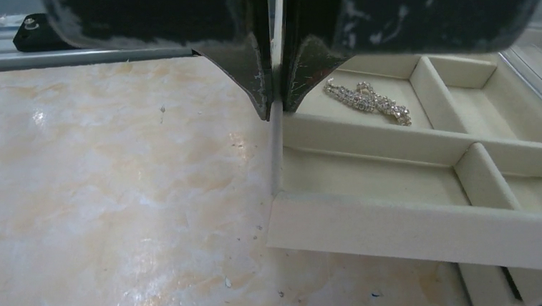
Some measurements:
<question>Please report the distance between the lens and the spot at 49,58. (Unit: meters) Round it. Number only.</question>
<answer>0.31</answer>
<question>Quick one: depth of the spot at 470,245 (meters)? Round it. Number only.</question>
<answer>0.10</answer>
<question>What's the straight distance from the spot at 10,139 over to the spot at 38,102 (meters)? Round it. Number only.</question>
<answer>0.05</answer>
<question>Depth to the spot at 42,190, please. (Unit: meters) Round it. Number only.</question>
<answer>0.20</answer>
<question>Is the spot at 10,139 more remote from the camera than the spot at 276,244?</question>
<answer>Yes.</answer>
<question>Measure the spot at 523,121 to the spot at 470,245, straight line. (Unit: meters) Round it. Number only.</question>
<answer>0.09</answer>
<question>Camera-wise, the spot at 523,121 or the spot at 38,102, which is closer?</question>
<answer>spot at 523,121</answer>
